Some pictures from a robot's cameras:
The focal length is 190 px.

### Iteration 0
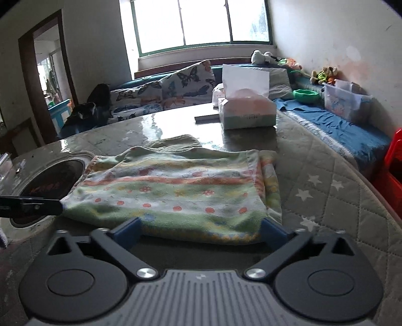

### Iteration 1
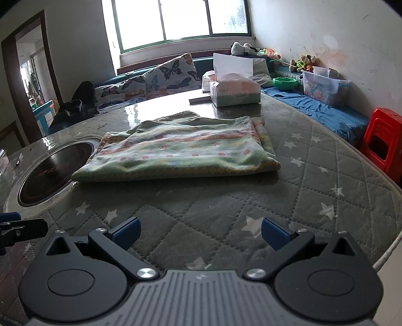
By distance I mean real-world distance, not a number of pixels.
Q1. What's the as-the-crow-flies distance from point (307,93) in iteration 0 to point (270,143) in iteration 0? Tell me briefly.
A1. Estimated: 1.68 metres.

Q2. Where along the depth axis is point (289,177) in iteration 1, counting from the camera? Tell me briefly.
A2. 0.22 metres from the camera.

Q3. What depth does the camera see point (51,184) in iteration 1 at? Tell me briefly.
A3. 0.28 metres or so.

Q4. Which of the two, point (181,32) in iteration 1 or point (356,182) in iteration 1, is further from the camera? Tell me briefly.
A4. Point (181,32) in iteration 1, I'd say.

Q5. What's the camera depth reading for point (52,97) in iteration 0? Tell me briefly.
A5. Around 2.73 metres.

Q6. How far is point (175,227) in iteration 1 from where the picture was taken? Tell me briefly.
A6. Maybe 0.18 metres.

